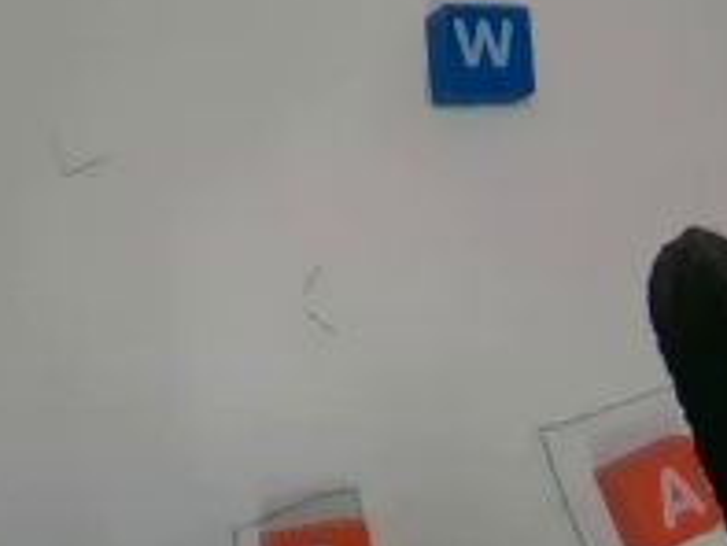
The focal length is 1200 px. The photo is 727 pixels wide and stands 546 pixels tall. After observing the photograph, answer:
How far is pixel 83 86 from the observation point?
0.360 metres

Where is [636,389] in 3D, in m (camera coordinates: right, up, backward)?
(0.086, -0.038, -0.417)

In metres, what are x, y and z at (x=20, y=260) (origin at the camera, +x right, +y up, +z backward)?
(-0.102, 0.004, -0.345)

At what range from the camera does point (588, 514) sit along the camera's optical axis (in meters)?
0.404

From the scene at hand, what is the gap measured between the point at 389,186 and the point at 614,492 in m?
0.120

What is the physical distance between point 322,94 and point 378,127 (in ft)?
0.069

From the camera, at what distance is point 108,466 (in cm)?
34.7

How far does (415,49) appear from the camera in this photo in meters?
0.403

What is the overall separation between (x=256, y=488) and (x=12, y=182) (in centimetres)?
11.9

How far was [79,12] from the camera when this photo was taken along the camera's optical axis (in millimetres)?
362

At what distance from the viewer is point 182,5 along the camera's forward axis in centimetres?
37.5

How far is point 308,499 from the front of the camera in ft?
1.212

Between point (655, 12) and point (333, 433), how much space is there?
18.6 centimetres

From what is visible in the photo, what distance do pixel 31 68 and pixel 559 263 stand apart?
18.2 centimetres

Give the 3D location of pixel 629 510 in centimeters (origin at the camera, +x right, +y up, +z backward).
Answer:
(8.0, -7.5, -39.8)

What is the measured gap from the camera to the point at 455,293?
0.397m

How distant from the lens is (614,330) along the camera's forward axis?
1.367ft
